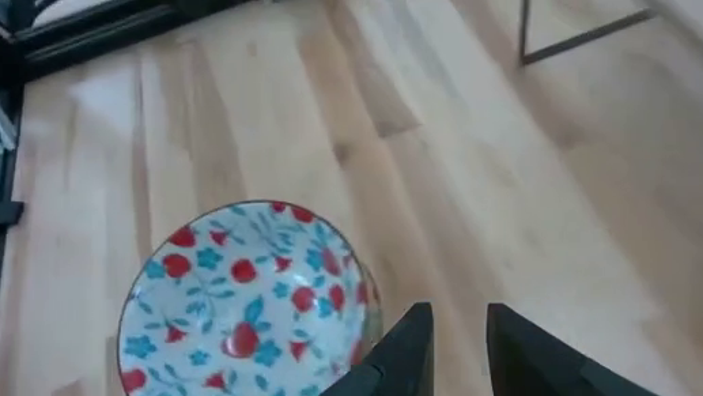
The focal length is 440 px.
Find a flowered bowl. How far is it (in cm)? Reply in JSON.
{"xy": [250, 323], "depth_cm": 25.1}
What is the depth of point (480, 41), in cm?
44.3
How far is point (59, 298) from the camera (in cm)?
37.4
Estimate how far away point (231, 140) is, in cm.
43.1
